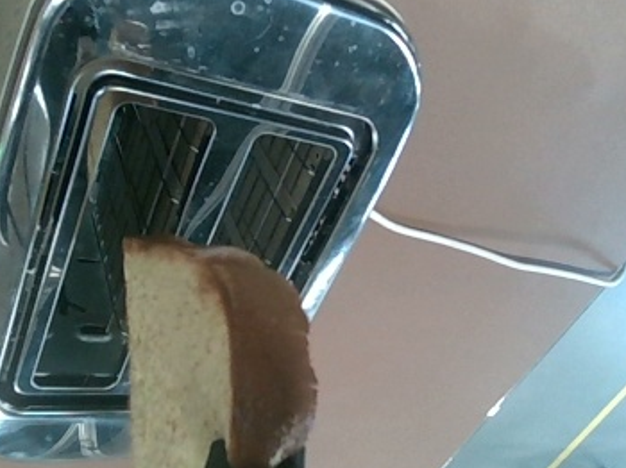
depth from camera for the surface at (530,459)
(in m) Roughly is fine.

about 2.93 metres

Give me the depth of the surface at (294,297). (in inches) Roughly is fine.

about 7 inches

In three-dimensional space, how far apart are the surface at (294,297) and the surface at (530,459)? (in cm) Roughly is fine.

about 305 centimetres

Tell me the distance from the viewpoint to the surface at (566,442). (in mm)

about 2960 millimetres

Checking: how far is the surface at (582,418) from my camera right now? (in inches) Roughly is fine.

about 113 inches

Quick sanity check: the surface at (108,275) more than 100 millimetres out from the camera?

yes

